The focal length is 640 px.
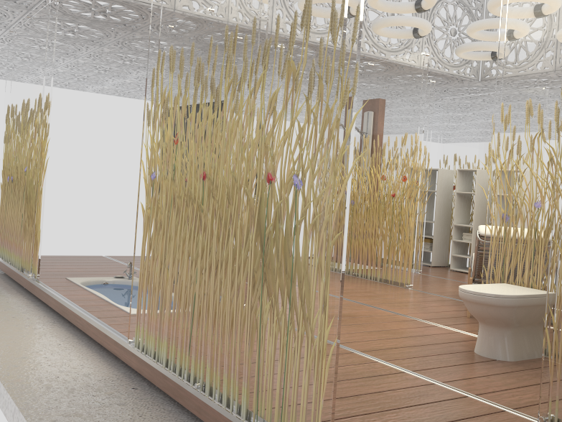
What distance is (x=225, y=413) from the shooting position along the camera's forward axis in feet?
9.21

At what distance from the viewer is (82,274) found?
248 inches

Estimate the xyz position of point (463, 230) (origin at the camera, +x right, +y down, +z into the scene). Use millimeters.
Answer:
(2664, 281, 9392)

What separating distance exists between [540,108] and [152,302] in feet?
9.48

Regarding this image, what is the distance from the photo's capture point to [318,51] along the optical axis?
2327 mm

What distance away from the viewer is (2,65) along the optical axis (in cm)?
1074

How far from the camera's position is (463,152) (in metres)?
9.62

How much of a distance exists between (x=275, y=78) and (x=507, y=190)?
8.61 feet

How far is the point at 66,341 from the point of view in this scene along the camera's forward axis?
14.3 feet

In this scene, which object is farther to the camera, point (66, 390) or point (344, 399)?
point (66, 390)

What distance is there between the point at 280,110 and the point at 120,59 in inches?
302

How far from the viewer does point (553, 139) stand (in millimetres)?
4288

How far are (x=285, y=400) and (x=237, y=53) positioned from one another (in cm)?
148

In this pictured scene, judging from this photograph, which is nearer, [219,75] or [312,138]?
[312,138]

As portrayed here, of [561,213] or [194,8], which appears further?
[194,8]

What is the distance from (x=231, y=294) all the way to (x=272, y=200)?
499 millimetres

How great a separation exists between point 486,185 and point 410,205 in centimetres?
253

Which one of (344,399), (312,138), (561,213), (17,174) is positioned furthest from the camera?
(17,174)

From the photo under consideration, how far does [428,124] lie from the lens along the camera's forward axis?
8633 mm

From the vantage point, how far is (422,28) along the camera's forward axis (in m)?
7.48

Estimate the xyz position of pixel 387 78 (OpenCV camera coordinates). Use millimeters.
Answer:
(1247, -1551, 7418)

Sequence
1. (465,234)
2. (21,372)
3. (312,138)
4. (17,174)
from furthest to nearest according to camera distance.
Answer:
(465,234)
(17,174)
(21,372)
(312,138)

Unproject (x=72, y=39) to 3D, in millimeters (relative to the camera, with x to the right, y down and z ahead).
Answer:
(-2788, -2288, 8391)
